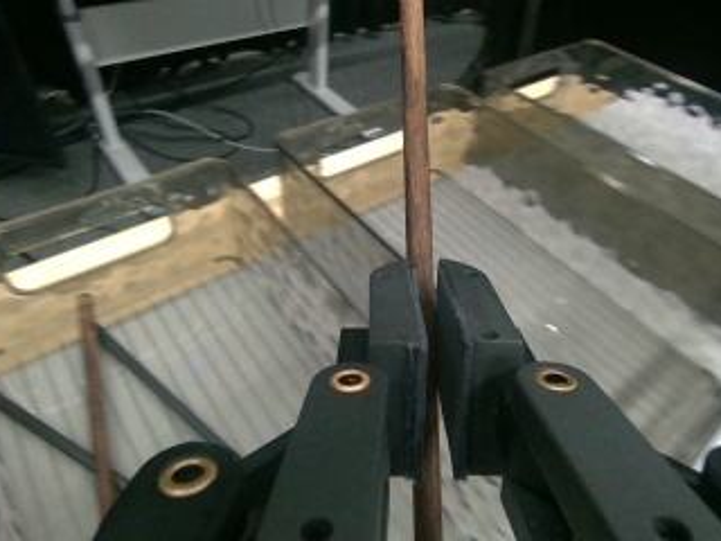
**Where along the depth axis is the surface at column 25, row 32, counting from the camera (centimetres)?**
137 cm

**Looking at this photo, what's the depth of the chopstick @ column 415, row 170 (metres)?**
0.11 m

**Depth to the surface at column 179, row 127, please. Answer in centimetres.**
159 cm

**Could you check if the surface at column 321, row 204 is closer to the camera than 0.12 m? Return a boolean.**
false

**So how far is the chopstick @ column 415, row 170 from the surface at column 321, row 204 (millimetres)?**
164 mm

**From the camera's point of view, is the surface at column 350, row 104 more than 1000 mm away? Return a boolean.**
true

